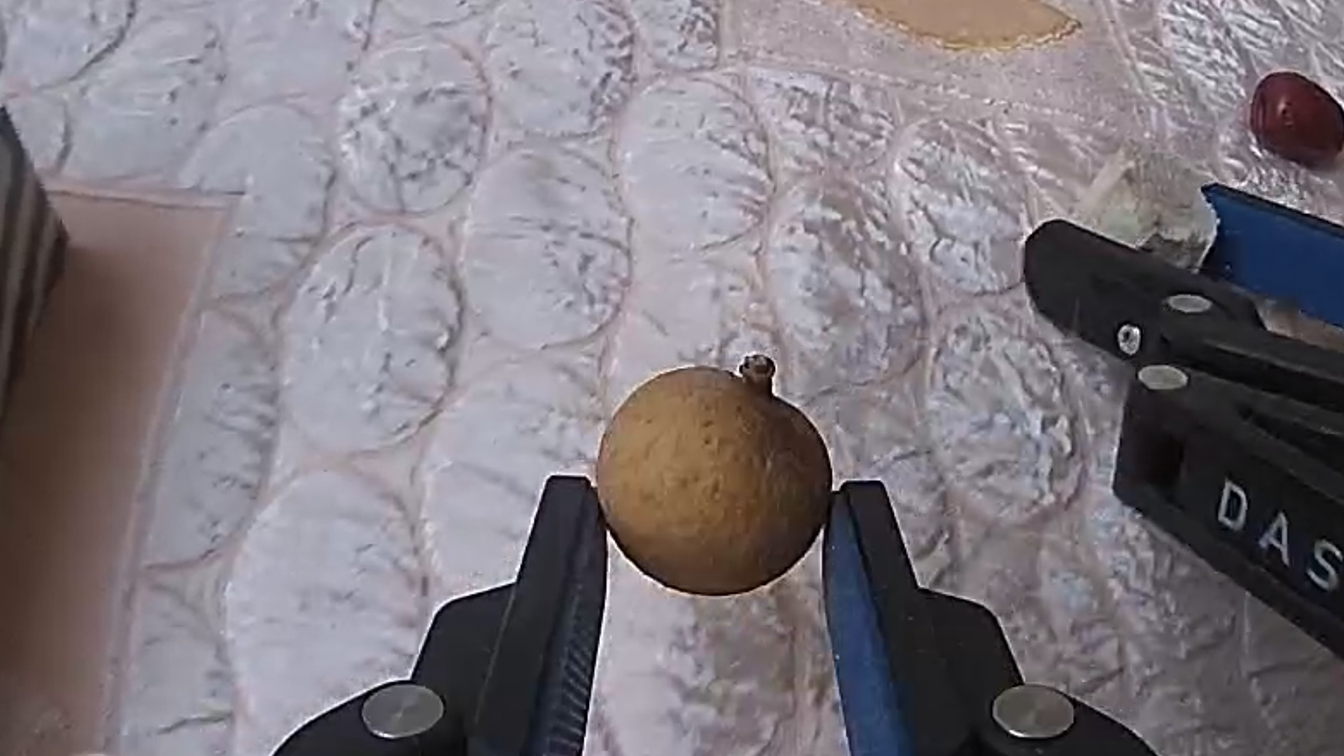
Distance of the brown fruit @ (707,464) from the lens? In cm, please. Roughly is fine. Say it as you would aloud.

eleven centimetres

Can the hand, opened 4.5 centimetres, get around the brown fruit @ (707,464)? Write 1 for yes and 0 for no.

1

